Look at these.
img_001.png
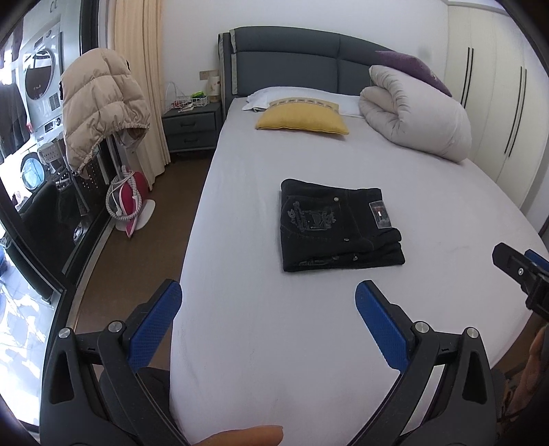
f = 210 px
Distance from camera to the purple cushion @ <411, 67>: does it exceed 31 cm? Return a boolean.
true
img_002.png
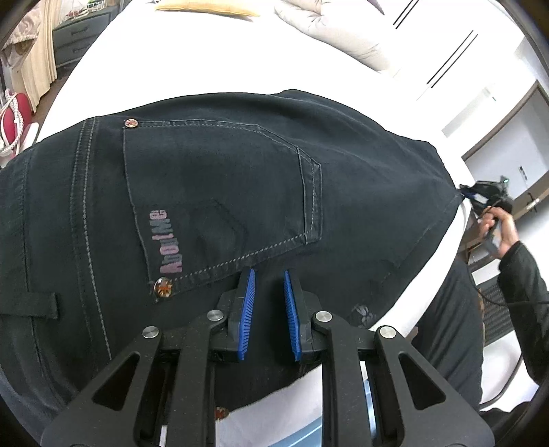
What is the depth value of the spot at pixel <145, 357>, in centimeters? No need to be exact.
5
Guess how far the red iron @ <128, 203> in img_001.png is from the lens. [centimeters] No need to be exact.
107
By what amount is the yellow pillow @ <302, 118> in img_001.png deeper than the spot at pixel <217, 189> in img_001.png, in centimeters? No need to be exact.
33
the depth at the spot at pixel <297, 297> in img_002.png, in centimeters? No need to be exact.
9
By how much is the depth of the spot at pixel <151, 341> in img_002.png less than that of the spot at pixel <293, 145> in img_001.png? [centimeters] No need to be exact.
75
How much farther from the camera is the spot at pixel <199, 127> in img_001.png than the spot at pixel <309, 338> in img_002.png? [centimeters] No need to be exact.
151
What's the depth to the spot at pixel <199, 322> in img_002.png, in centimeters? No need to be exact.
7
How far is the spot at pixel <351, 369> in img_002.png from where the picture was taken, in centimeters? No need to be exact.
5
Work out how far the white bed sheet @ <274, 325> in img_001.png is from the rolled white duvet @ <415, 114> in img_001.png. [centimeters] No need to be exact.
109
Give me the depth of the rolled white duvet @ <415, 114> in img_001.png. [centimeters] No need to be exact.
75
